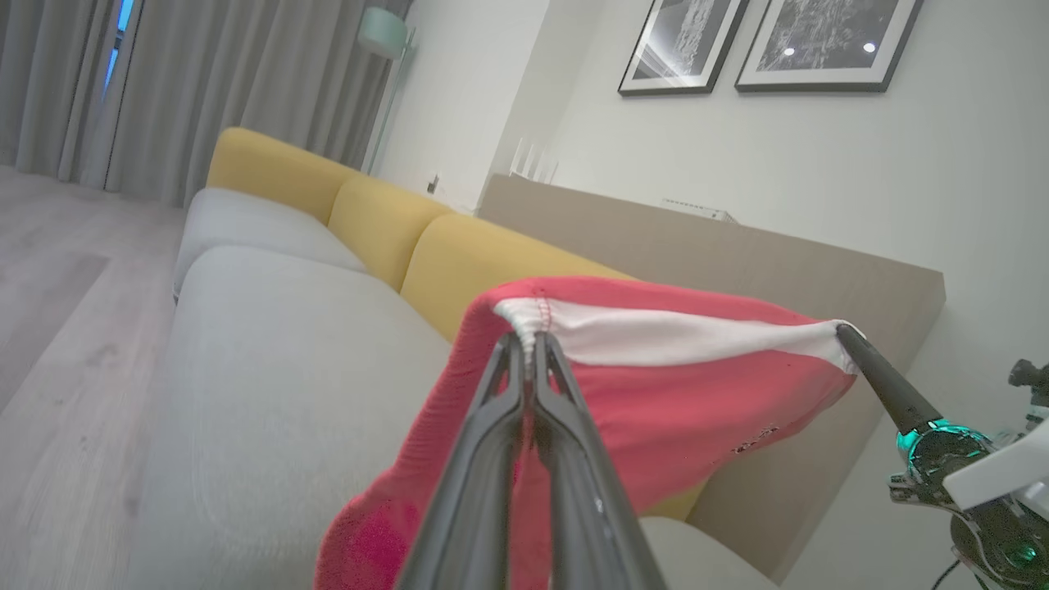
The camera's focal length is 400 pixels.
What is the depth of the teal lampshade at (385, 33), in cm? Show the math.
True span ≈ 28.3 cm
Opposite edges: (360, 25), (405, 40)
Span in pixels = √((405 − 360)² + (40 − 25)²) = 47 px
Distance from the camera = focal length × true span / span in pixels = 400 × 28.3 / 47 = 240.9 cm
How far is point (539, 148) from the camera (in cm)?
185.5
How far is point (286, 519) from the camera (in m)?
0.39
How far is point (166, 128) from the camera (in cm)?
244.7
